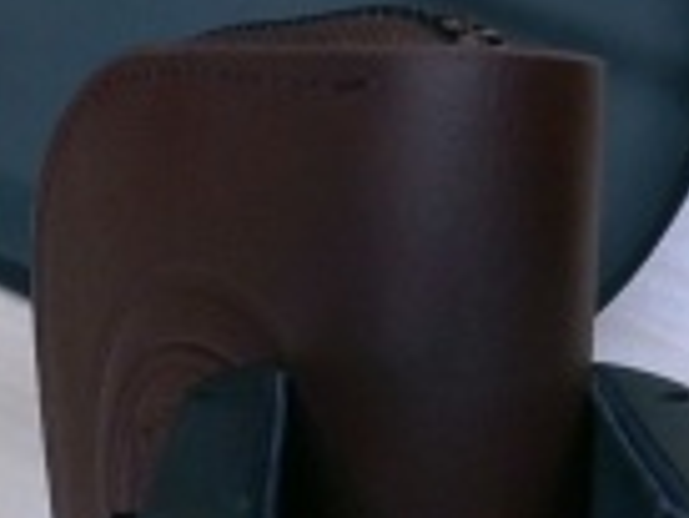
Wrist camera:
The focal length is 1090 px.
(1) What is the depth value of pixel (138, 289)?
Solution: Close to 11.3 cm.
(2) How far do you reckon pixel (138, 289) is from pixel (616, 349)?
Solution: The distance is about 14.7 cm.
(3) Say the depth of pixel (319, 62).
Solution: I'd say 9.4 cm.
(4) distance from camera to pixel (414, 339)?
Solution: I'd say 9.2 cm.
